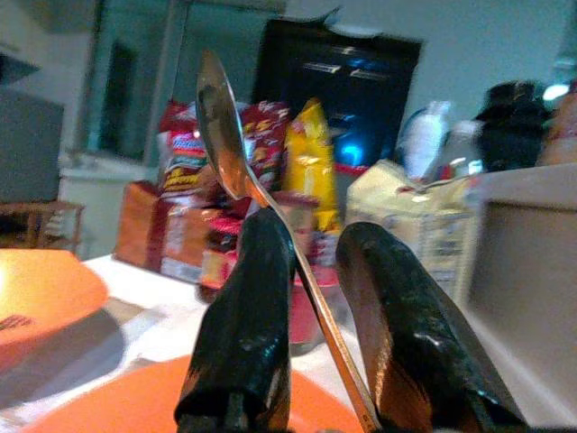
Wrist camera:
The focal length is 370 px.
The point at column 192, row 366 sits 6.2 cm from the camera.
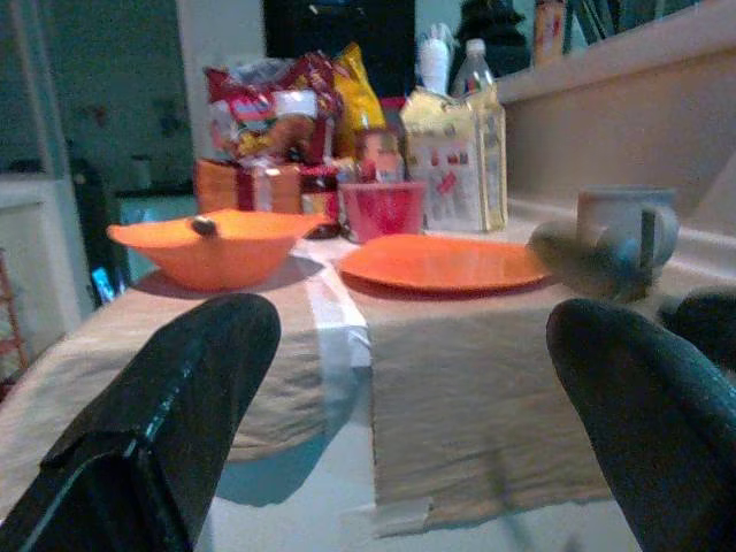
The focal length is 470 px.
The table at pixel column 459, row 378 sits 36.5 cm from the camera.
